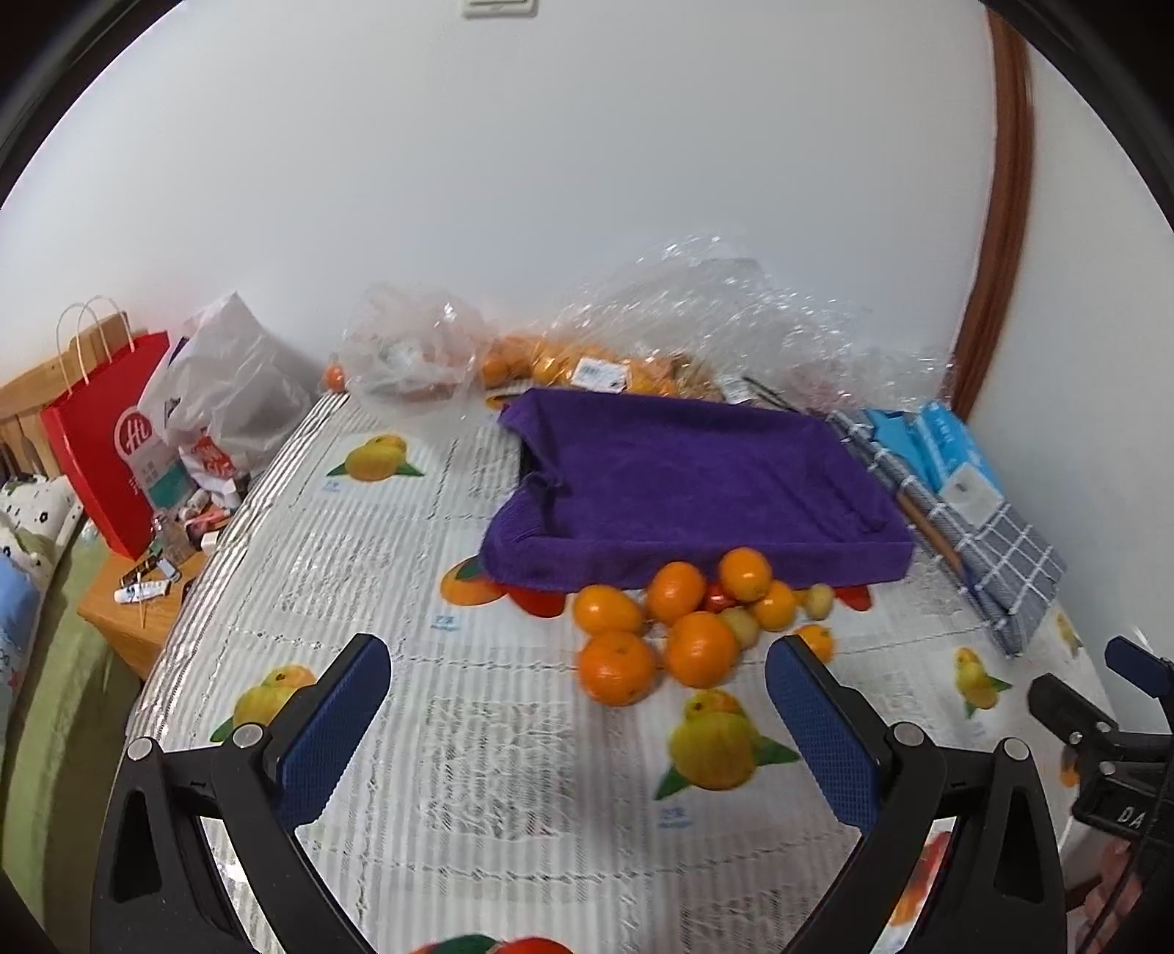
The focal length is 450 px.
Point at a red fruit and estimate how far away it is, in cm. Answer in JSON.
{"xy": [727, 601], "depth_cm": 26.9}
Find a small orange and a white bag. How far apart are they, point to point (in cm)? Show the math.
Small orange: at (617, 664), depth ≈ 22.0 cm
White bag: at (230, 392), depth ≈ 40.5 cm
Gap across the image ≈ 48.7 cm
Depth gap = 40.5 - 22.0 = 18.5 cm
Straight-line distance = √(gap across the image² + depth gap²) = √(48.7² + 18.5²) = 52.1 cm
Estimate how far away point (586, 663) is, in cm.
22.5
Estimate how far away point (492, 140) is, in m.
0.396
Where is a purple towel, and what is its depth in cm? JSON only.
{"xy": [633, 485], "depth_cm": 37.4}
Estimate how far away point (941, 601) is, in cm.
30.5
